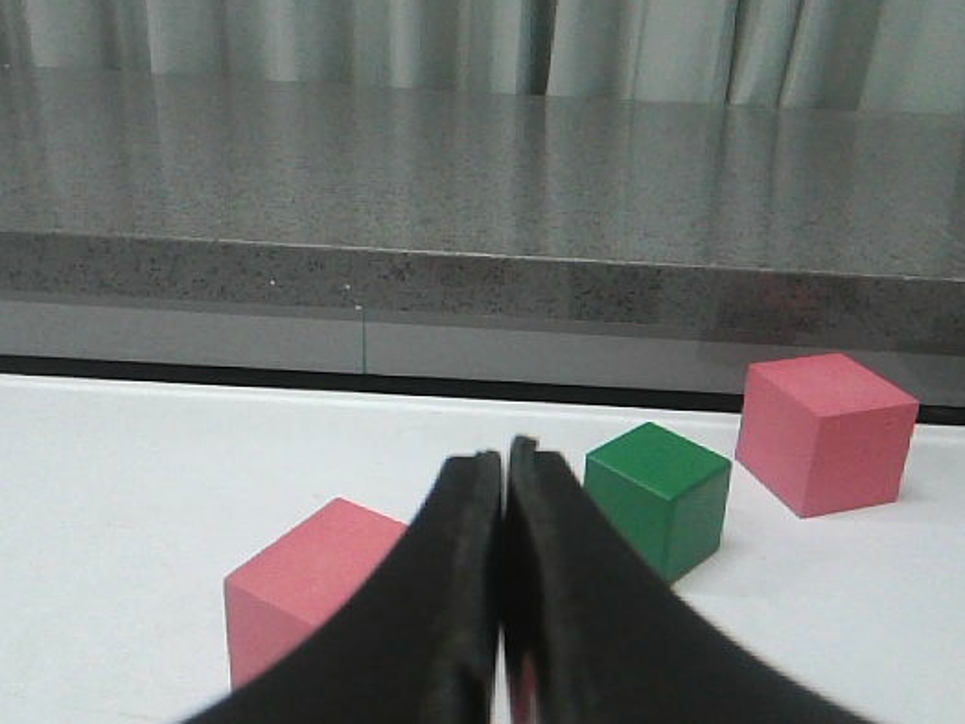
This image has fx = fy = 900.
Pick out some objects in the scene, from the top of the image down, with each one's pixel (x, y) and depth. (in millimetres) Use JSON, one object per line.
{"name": "red cube", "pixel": [827, 433], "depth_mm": 445}
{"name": "green cube", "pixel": [665, 492], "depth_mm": 390}
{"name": "red cube", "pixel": [286, 592], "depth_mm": 306}

